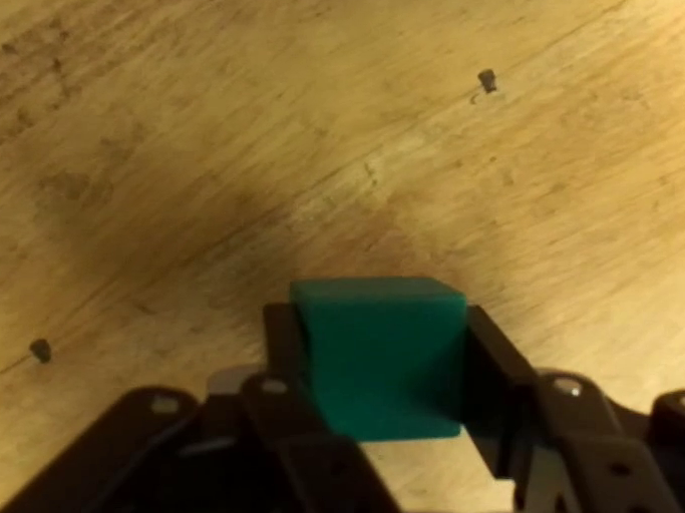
Query: At which pixel can you see a green block, and how far away, in metres?
Result: (384,371), 0.155 m
Query: Camera distance of the spot at pixel (290,200)?
Result: Approximately 0.196 m
Query: Kindly provide the distance between the spot at pixel (38,274) and the spot at pixel (191,317).
Result: Approximately 0.041 m
